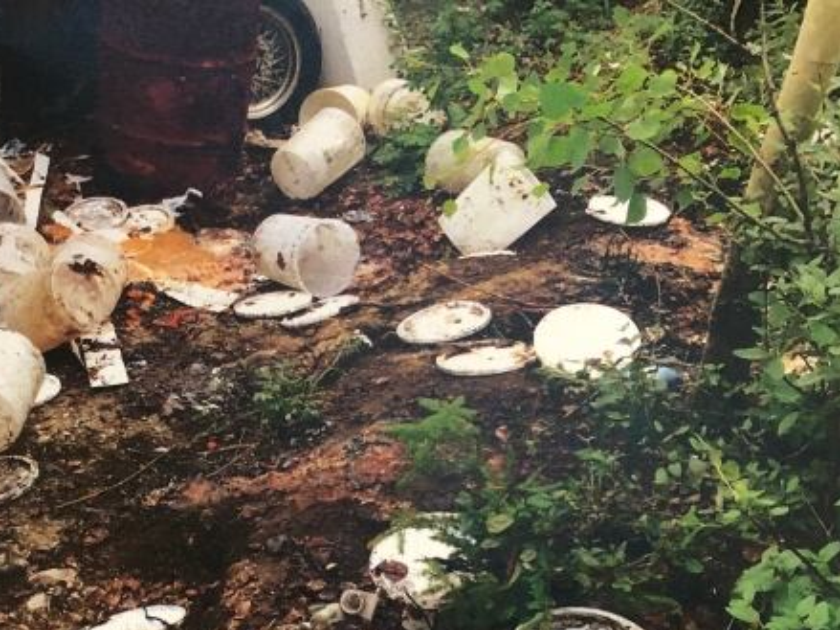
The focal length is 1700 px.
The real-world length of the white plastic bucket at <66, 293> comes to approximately 0.31 m.
